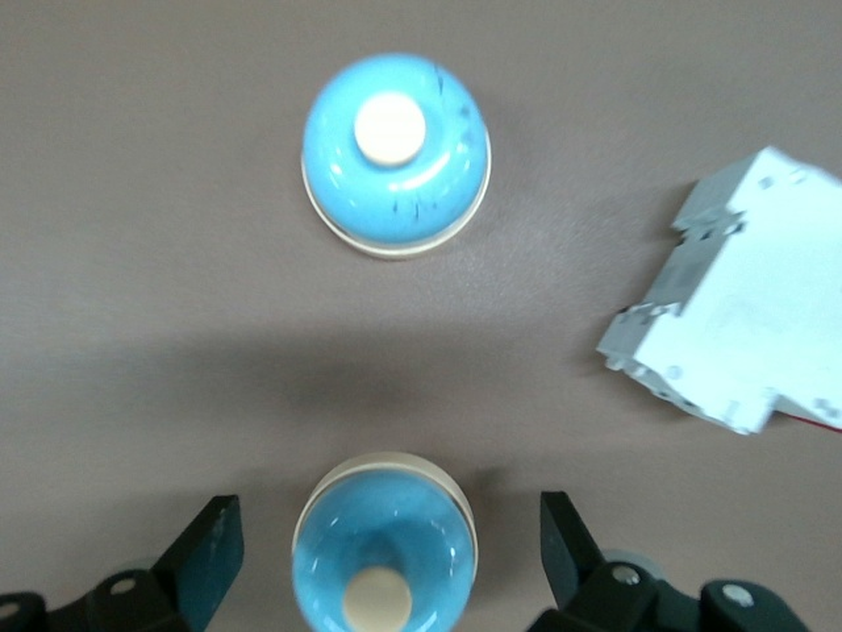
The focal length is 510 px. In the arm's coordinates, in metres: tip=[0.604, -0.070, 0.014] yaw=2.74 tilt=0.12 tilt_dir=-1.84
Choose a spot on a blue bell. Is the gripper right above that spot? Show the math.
Blue bell: at (383, 553)
Going straight down, the gripper lands at: (390, 503)
Gap right in the picture ≈ -0.002 m
Gap up in the picture ≈ -0.008 m
Picture right, in the arm's axes = (cos(yaw), sin(yaw)) = (cos(2.74), sin(2.74)) = (-0.920, 0.391)
Picture up, in the arm's axes = (-sin(yaw), cos(yaw)) = (-0.391, -0.920)
Move = gap right · picture right + gap up · picture up = -0.002 · (-0.920, 0.391) + (-0.008) · (-0.391, -0.920) = (0.005, 0.007) m
New position = tip + move = (0.604, -0.070) + (0.005, 0.007) = (0.609, -0.063) m
Distance to move = √(0.005² + 0.007²) = 0.009 m
Lined up (within 0.02 m)? 0.009 < 0.02, so yes
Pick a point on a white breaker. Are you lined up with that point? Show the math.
White breaker: at (736, 311)
Going straight down, the gripper lands at: (390, 503)
Gap right in the picture ≈ 0.102 m
Gap up in the picture ≈ 0.061 m
Picture right, in the arm's axes = (cos(yaw), sin(yaw)) = (cos(2.74), sin(2.74)) = (-0.920, 0.391)
Picture up, in the arm's axes = (-sin(yaw), cos(yaw)) = (-0.391, -0.920)
Move = gap right · picture right + gap up · picture up = 0.102 · (-0.920, 0.391) + 0.061 · (-0.391, -0.920) = (-0.118, -0.016) m
New position = tip + move = (0.604, -0.070) + (-0.118, -0.016) = (0.486, -0.086) m
Distance to move = √((-0.118)² + (-0.016)²) = 0.119 m
Lined up (within 0.02 m)? 0.119 ≥ 0.02, so no
